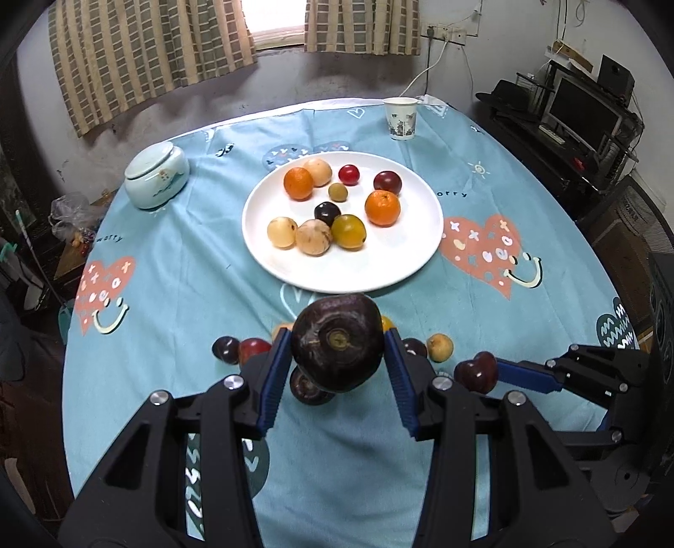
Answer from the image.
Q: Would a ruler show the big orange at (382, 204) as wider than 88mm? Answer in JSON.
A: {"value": false}
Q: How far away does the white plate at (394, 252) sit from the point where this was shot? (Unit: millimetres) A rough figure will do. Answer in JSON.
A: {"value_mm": 303}
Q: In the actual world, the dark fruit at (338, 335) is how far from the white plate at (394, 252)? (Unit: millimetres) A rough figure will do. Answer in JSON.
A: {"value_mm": 209}
